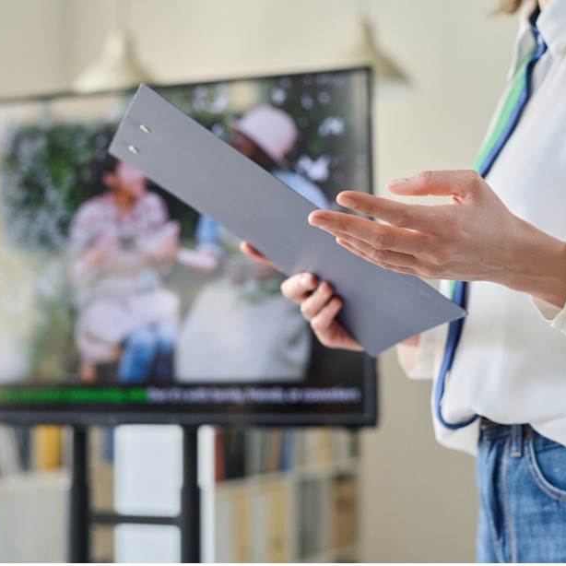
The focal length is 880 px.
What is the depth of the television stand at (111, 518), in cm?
191.9
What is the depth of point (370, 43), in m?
3.01
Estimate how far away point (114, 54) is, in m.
3.08
